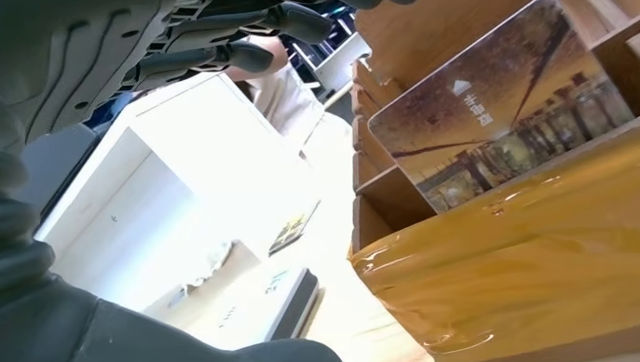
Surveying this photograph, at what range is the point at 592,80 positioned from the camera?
9.4 centimetres

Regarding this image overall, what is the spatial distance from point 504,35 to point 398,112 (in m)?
0.032

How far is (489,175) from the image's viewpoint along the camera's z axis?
0.115 metres

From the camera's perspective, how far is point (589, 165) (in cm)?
9.5

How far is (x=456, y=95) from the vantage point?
106 millimetres

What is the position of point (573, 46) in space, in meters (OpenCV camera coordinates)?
(0.058, -0.031, 0.092)

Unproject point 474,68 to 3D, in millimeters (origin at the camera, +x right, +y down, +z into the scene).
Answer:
(39, -28, 101)

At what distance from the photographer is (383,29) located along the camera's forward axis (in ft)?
0.720

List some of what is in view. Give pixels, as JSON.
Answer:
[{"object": "card", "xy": [498, 108]}]

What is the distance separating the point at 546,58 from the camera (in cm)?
9.5

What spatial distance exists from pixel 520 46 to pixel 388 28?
134mm

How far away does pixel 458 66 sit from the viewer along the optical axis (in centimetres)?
10.2

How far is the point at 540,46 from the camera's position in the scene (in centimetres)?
9.4
